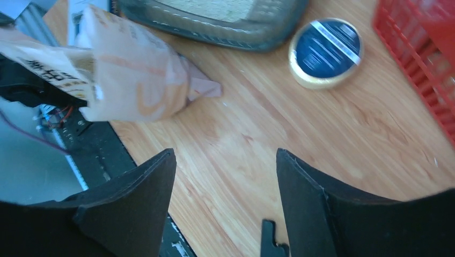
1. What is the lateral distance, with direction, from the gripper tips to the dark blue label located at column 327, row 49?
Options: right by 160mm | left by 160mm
right by 160mm
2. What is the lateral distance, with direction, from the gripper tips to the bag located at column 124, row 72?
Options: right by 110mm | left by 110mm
left by 110mm
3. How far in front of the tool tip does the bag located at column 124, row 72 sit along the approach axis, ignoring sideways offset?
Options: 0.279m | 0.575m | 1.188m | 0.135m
0.135m
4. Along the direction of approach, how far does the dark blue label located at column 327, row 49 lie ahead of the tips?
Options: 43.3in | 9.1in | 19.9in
9.1in
